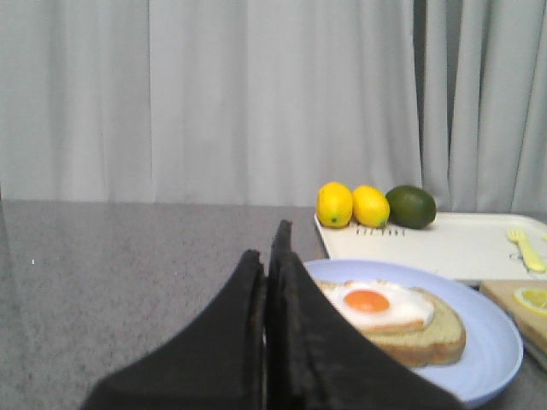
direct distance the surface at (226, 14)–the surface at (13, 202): 20.8 inches
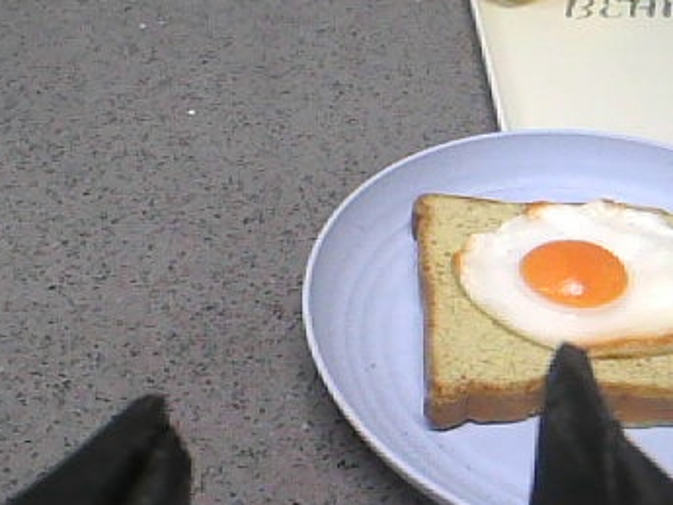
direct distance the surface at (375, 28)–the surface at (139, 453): 20.2 inches
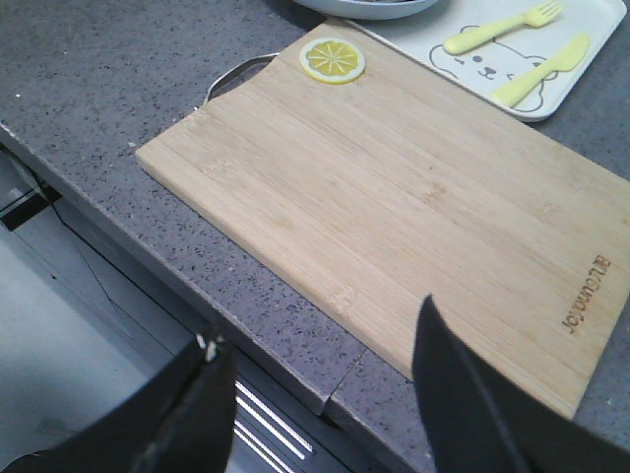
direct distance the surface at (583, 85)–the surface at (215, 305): 16.0 inches
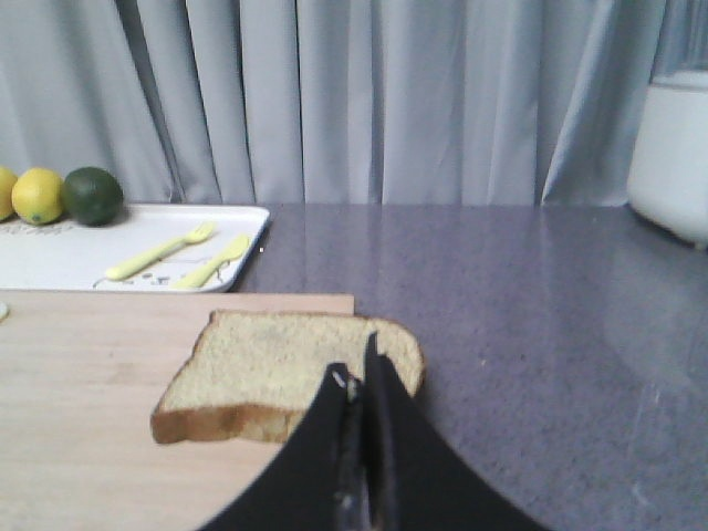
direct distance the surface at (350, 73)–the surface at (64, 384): 20.9 inches
